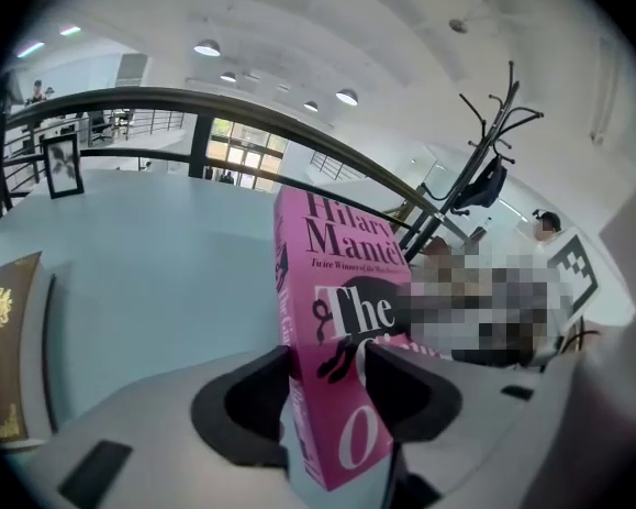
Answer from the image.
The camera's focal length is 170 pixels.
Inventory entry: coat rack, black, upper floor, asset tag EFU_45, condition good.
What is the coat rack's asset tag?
The coat rack's asset tag is EFU_45.
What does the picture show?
A gripper's jaws are around an upright paperback on a light-coloured table, with a railing and a bright indoor space behind it.
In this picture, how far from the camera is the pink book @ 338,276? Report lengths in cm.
13.3
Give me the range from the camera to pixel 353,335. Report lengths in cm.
11.1
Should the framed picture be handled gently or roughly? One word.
Gently
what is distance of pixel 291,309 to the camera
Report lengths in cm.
10.4
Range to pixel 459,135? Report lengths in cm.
201.9
